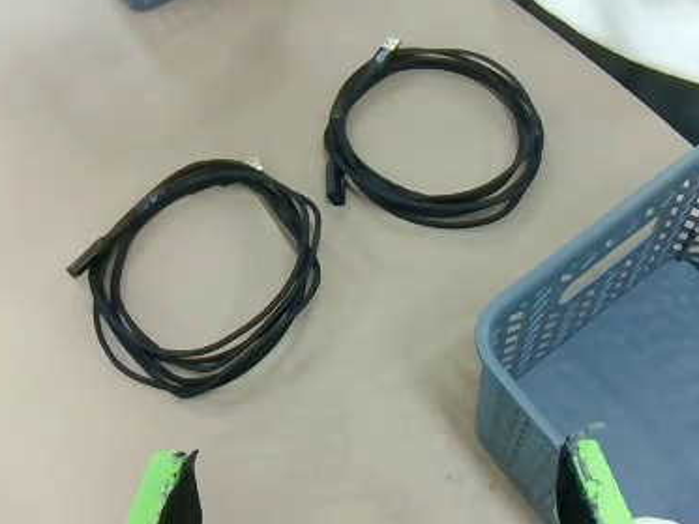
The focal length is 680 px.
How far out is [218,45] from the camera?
22.84 inches

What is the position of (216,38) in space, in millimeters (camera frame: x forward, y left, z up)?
(586, 121, 203)

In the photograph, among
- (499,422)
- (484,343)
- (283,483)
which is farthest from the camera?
(283,483)

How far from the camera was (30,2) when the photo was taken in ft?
2.119

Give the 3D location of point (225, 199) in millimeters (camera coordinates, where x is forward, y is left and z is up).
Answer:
(492, 91, 46)

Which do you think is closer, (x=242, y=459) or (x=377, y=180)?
(x=242, y=459)

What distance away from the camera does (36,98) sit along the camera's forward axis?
1.856 ft

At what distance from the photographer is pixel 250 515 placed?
37.6cm

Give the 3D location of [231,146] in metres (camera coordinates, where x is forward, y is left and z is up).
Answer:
(0.518, 0.092, 0.090)

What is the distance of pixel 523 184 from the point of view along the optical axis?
465 millimetres

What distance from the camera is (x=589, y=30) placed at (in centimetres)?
53.5

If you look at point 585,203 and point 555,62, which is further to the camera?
point 555,62

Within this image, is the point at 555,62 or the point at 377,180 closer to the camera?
the point at 377,180

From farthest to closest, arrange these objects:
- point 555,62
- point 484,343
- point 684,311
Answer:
point 555,62 > point 684,311 > point 484,343

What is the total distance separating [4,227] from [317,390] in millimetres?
288

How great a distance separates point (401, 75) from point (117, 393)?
0.333 meters

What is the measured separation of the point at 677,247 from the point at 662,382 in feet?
0.311

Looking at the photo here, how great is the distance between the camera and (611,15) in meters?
0.516

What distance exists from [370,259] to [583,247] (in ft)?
0.572

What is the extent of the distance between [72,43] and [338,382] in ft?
1.416

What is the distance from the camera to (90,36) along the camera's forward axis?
0.603 metres

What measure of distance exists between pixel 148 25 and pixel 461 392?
448 mm

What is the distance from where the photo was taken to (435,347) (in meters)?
0.423
